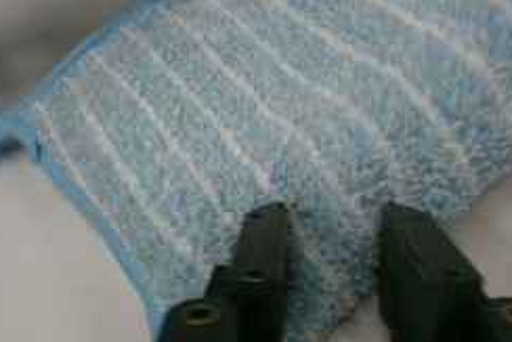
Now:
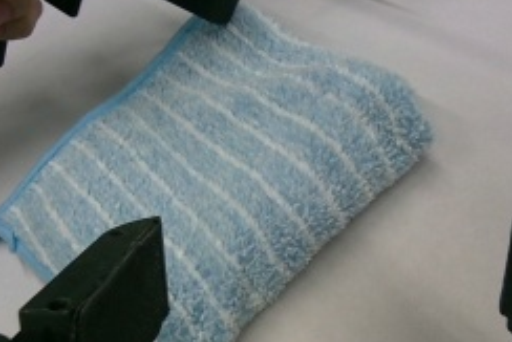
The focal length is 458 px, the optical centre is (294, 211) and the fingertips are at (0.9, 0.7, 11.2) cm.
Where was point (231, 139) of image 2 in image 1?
[347, 17]
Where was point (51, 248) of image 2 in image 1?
[86, 166]
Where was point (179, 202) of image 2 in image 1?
[268, 110]
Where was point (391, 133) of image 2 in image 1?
out of view
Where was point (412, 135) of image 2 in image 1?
out of view
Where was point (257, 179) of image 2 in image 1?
[393, 77]
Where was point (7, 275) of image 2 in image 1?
[28, 191]
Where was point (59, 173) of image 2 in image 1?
[101, 66]
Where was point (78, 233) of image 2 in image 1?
[122, 147]
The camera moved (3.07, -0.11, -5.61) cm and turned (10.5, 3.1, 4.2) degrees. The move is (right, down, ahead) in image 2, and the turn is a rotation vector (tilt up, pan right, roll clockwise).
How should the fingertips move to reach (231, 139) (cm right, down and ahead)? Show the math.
Match in image 1: (347, 17)
Lens distortion: small
With the camera's turn undone = (347, 17) rotated by (-10.5, -3.1, -4.2) degrees = (309, 108)
Disparity in x = 309 - 231 = 78 px
Pixels from centre = 309 - 294 = 15 px
Depth = (focal length · move right - pixels from centre · move ahead) / disparity = (458 · 3.07 - 15 · (-5.61)) / 78 = (1406.06 - (-84.15)) / 78 = 1490.21 / 78 = 19.1 cm
Right of the camera = (x - centre x) · depth / focal length = (231 - 294) · 19.1 / 458 = -2.6 cm
Down from the camera = (y - centre y) · depth / focal length = (139 - 211) · 19.1 / 458 = -3.0 cm
Offset = (right, down, depth) - fingertips = (-2.6, -3.0, 19.1) - (0.9, 0.7, 11.2) = (-3.5, -3.7, 7.9) cm
Would the fingertips close on that exact spot? no
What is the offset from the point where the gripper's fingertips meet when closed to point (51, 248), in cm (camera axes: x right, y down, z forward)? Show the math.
Match in image 1: (86, 166)
Lens distortion: small, but there's too little parallax to triangulate reliably
Estimated depth ≈ 19.6 cm
Right of the camera = (x - centre x) · depth / focal length = (51 - 294) · 19.6 / 458 = -10.4 cm
Down from the camera = (y - centre y) · depth / focal length = (248 - 211) · 19.6 / 458 = 1.6 cm
Offset = (right, down, depth) - fingertips = (-10.4, 1.6, 19.6) - (0.9, 0.7, 11.2) = (-11.3, 0.9, 8.4) cm
Would the fingertips close on that exact spot? no
